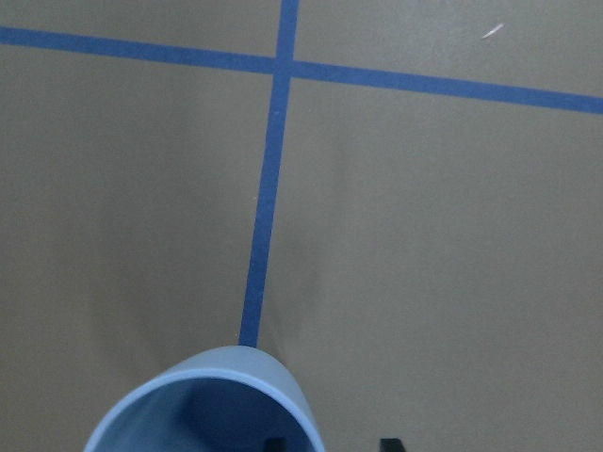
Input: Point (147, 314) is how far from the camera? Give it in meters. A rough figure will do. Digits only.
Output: 0.26
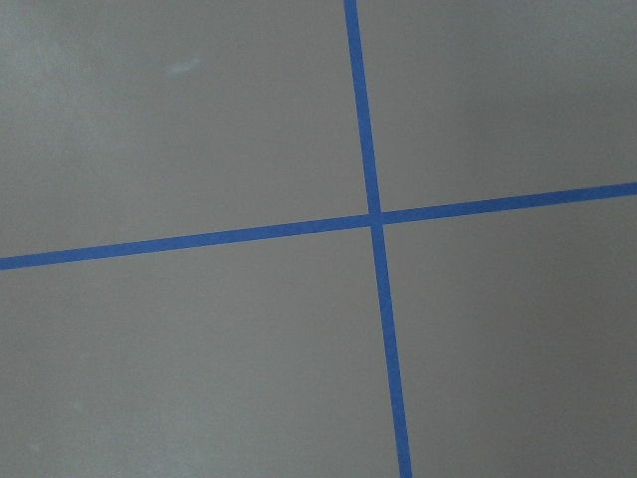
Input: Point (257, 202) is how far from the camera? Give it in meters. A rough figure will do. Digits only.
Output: 0.38
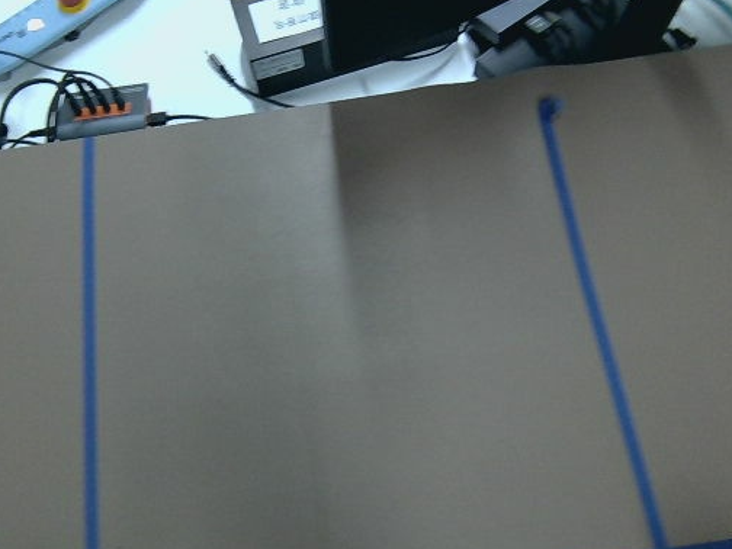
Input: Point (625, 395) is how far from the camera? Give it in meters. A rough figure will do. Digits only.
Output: 0.51
